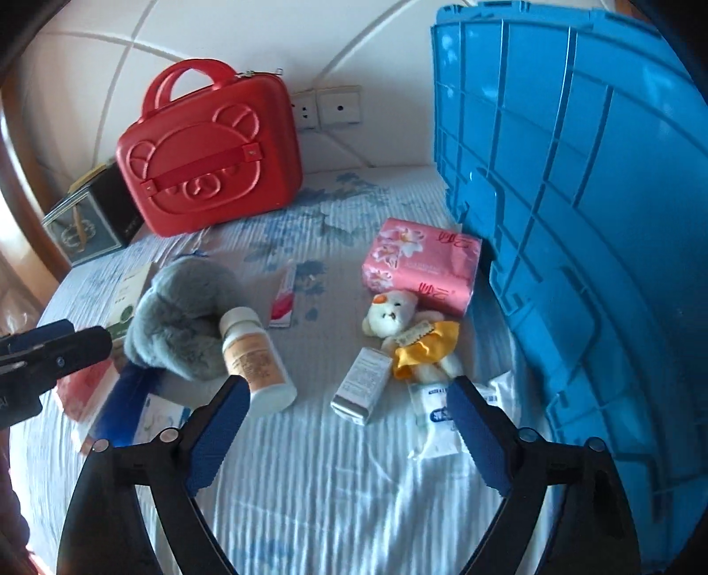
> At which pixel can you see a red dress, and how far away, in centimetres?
not in this picture
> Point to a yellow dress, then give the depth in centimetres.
x=409, y=335, 21.2 cm
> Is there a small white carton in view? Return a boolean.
true
